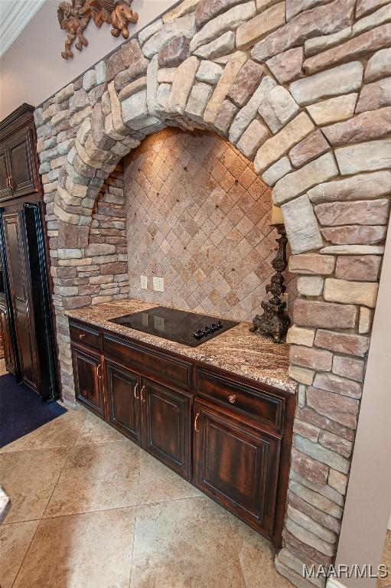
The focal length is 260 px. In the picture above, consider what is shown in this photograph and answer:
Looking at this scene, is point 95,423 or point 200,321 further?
point 95,423

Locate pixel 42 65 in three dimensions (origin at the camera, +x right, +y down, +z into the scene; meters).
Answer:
(-1.23, -1.83, 2.09)

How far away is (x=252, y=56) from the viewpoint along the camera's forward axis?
1.03m

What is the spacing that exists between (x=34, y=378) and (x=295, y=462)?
2596 millimetres

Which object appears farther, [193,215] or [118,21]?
[193,215]

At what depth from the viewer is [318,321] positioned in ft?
3.38

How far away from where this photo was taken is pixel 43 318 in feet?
8.27

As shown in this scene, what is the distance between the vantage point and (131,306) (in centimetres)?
247

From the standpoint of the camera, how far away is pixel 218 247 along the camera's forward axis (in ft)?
6.64

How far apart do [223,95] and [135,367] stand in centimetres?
162

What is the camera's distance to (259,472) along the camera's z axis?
4.24 ft

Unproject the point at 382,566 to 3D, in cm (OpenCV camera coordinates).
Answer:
(85, 124, 118)

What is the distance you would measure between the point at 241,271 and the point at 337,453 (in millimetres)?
1223

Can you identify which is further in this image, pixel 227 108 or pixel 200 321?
pixel 200 321

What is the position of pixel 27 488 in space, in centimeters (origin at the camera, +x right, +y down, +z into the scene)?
(-114, 132, 177)

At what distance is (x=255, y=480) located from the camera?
4.32 ft

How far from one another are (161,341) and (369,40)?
1.54m

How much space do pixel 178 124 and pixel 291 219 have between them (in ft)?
3.32

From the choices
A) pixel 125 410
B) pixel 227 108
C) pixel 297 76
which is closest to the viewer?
pixel 297 76

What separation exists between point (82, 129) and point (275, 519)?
8.50 feet

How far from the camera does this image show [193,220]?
2.14 meters

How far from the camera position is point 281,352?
144cm

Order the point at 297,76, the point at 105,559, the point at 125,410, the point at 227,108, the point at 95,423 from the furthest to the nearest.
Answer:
the point at 95,423 → the point at 125,410 → the point at 105,559 → the point at 227,108 → the point at 297,76
